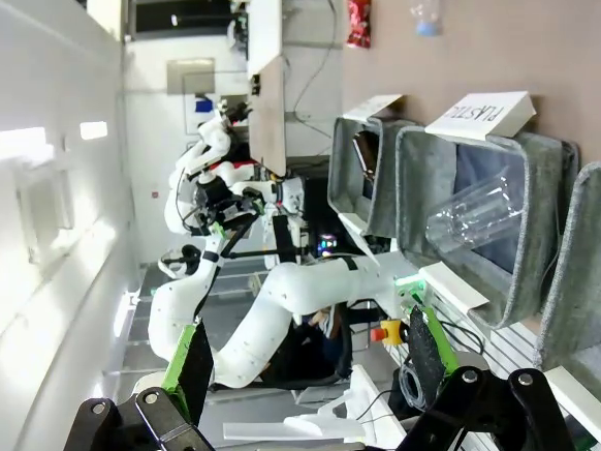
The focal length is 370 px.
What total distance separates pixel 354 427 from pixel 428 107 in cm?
85.9

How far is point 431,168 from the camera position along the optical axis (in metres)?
0.574

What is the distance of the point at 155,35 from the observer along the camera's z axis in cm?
413.1

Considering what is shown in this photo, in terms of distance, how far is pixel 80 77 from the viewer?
9.802 ft

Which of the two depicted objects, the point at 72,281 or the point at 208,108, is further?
the point at 208,108

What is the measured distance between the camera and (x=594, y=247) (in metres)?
0.289

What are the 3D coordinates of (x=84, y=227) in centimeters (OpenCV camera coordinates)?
(-200.9, 0.2, 309.0)

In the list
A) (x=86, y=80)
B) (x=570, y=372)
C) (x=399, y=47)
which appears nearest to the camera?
(x=570, y=372)

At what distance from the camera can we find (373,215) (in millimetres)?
655

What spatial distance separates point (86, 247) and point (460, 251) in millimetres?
3390

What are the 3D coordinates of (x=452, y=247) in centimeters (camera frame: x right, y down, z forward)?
(24.4, 3.4, 56.7)

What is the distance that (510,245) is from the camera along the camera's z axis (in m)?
0.455

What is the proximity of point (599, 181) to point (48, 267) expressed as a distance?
2.899 meters

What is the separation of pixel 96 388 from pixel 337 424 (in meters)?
2.814

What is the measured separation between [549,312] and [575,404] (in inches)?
3.76

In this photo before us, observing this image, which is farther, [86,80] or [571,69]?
[86,80]

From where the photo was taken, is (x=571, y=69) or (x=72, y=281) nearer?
(x=571, y=69)

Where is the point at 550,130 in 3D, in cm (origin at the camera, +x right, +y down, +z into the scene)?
(29.9, -11.5, 36.9)

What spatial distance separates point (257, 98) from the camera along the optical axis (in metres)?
2.004

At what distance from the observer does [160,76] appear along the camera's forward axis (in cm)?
434.8

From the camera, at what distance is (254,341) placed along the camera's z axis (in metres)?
0.819

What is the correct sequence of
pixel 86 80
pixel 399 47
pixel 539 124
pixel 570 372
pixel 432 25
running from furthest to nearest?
pixel 86 80
pixel 399 47
pixel 432 25
pixel 539 124
pixel 570 372

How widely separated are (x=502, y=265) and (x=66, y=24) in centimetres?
363.2
